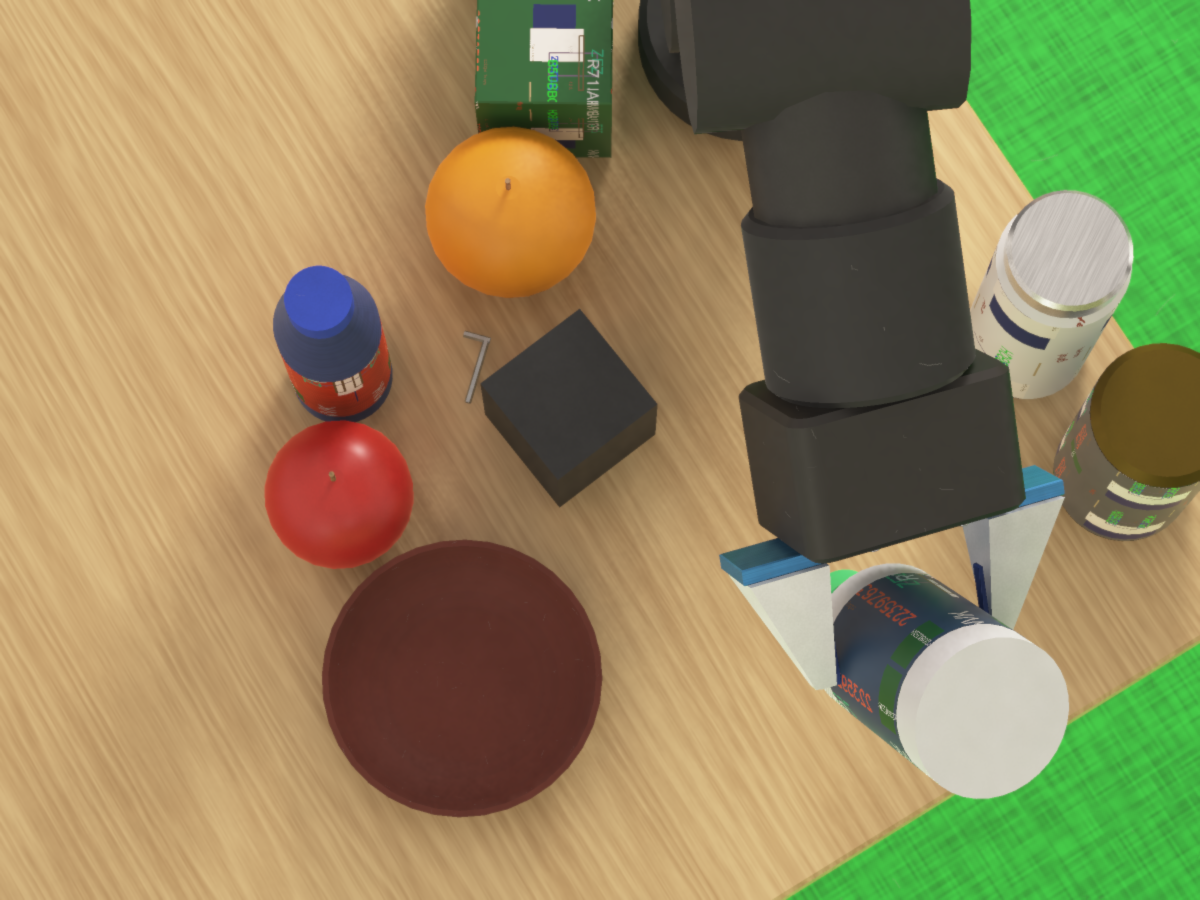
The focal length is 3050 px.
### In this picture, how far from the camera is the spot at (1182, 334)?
7.5 ft or so.

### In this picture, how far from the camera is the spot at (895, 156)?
3.3 ft or so.

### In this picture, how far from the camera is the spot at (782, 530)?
3.5 ft or so.

